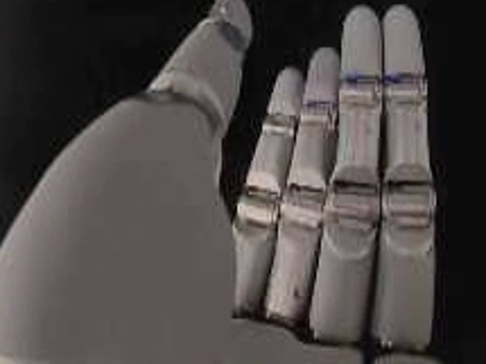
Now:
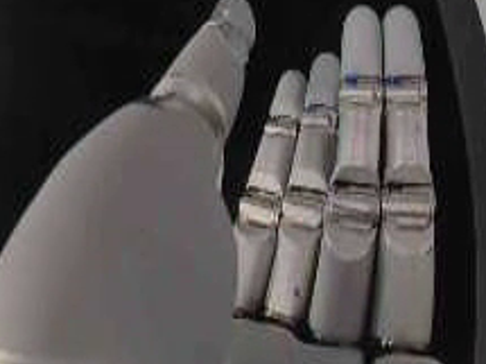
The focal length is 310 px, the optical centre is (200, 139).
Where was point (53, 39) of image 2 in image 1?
[82, 44]
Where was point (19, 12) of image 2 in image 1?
[43, 23]
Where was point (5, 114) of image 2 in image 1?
[41, 128]
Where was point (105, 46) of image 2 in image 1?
[137, 42]
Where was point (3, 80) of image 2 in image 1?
[35, 94]
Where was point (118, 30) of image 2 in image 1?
[149, 24]
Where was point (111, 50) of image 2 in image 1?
[144, 46]
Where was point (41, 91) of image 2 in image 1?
[76, 99]
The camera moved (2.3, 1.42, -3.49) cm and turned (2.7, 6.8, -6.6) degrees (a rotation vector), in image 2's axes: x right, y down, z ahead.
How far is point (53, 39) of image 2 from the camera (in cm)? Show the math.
Same point in image 1: (82, 44)
Lens distortion: too large to triangulate
Estimated depth ~ 82.2 cm
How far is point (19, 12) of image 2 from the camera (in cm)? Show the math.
Same point in image 1: (43, 23)
Lens distortion: too large to triangulate
Estimated depth ~ 90.5 cm
